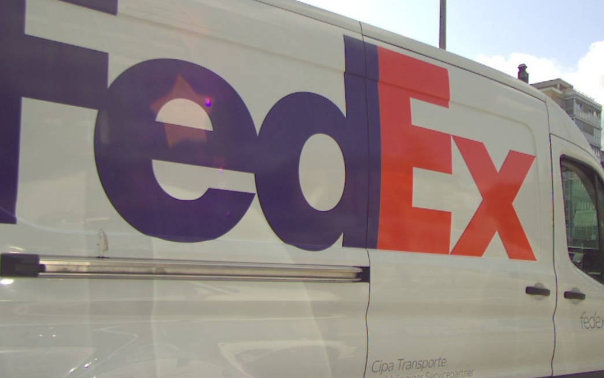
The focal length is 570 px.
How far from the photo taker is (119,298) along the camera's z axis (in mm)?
1796

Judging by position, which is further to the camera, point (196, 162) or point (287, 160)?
point (287, 160)

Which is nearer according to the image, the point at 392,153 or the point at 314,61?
the point at 314,61

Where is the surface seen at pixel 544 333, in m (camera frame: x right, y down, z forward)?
(1.39, 0.80, 3.39)

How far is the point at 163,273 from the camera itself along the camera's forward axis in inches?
74.5

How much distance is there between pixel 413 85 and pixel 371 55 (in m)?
0.28

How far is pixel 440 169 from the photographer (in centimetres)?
287

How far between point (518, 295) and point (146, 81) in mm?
2337

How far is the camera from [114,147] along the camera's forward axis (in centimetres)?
184

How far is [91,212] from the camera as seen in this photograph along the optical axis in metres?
1.79

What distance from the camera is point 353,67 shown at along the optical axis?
8.45 feet

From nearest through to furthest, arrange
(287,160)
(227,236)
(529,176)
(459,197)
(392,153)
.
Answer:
(227,236) → (287,160) → (392,153) → (459,197) → (529,176)

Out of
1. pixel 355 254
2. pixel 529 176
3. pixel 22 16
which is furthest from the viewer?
pixel 529 176

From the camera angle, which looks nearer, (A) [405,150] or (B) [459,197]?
(A) [405,150]

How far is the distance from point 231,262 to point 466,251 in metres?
1.44

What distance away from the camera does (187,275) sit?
1.95m

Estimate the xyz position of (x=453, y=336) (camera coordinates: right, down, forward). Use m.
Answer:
(0.74, 0.69, 2.83)

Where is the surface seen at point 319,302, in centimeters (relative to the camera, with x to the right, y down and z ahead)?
(7, 45, 232)

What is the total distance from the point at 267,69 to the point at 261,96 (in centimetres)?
11

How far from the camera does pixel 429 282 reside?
9.03ft

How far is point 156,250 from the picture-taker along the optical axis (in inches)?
75.4

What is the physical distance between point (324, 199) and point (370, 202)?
27 cm

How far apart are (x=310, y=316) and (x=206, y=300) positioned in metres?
0.50
